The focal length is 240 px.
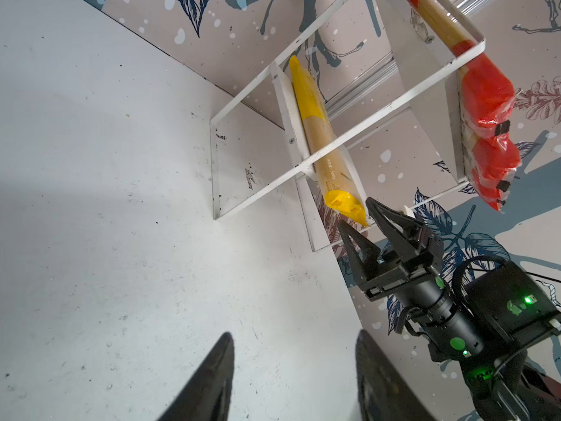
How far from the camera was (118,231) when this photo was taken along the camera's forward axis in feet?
0.827

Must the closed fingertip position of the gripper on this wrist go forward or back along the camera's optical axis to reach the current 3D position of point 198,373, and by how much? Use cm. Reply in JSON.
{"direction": "back", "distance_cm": 2.1}

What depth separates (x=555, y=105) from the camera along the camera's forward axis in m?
0.467

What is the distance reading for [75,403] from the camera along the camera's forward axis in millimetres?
182

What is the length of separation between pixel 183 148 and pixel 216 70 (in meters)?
0.269

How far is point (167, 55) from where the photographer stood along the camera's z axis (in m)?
0.440

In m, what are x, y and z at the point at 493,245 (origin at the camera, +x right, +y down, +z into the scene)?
(0.493, 0.075, 0.519)

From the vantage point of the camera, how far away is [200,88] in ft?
1.580

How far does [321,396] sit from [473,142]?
408 mm

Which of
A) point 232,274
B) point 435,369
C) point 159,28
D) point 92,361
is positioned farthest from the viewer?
point 435,369

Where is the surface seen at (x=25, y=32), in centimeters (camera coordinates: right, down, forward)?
(-27.0, -17.7, 26.3)

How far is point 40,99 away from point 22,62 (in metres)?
0.039

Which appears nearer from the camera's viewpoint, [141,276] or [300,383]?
[141,276]

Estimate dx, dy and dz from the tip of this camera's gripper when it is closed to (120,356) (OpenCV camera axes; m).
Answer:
(-0.141, 0.068, 0.117)

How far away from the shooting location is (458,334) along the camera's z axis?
0.856 feet

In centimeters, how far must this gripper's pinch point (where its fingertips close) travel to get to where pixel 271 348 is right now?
28.7

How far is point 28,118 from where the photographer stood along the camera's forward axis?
0.764 ft

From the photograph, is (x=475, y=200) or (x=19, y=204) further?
(x=475, y=200)

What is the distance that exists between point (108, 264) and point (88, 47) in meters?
0.271

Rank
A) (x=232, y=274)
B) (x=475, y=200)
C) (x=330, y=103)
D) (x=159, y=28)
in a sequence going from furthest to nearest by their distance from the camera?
(x=330, y=103), (x=475, y=200), (x=159, y=28), (x=232, y=274)

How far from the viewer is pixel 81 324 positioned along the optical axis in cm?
20.2

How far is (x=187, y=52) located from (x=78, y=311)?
0.473 metres

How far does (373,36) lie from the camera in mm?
596

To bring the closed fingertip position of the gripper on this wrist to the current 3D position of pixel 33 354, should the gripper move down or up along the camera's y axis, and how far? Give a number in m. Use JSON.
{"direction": "down", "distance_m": 0.045}

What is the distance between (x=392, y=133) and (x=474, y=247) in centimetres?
34.5

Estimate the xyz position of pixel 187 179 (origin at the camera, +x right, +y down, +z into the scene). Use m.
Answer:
(-0.135, -0.044, 0.355)

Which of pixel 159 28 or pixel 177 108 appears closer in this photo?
pixel 177 108
